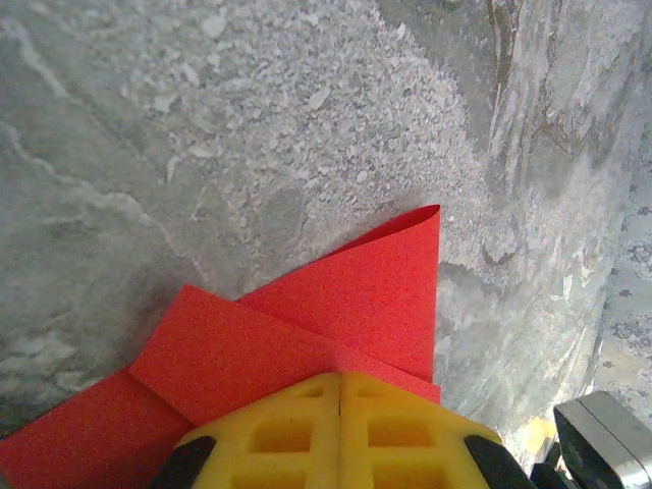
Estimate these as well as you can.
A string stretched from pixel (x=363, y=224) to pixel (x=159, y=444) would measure 58 mm.
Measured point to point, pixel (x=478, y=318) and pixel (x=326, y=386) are 101 mm apart.
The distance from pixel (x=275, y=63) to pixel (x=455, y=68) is 63 mm.
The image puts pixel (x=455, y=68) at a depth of 108 mm.
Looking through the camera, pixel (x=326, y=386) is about 81 mm away.
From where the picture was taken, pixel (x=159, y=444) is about 63 mm away.
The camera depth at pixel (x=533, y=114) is 159 mm.
